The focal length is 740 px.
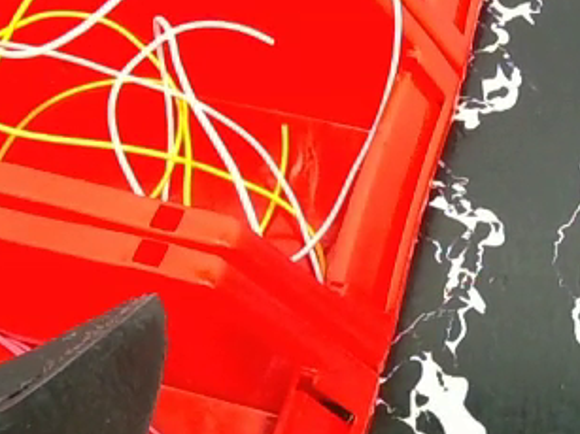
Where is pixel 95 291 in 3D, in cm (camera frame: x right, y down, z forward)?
(-4.9, 1.9, 19.7)

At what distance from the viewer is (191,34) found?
28.4cm

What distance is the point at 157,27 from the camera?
0.892 ft

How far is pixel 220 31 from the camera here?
0.278 metres

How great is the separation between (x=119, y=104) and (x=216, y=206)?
67mm

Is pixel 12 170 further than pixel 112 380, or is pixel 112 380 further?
pixel 12 170

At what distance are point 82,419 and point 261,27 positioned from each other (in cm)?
18.5

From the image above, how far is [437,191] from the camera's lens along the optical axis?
28.0 cm

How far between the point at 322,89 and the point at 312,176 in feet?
0.110

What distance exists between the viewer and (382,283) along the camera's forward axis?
8.52 inches

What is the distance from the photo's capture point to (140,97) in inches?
12.35

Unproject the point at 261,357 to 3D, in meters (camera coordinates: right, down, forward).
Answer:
(-0.007, 0.037, 0.199)

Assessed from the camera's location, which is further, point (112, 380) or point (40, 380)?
point (112, 380)

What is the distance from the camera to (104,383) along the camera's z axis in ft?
0.400

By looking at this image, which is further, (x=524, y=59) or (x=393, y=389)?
(x=524, y=59)

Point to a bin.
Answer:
(410, 168)

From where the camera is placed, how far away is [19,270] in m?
0.201

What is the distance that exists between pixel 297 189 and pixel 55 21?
109mm
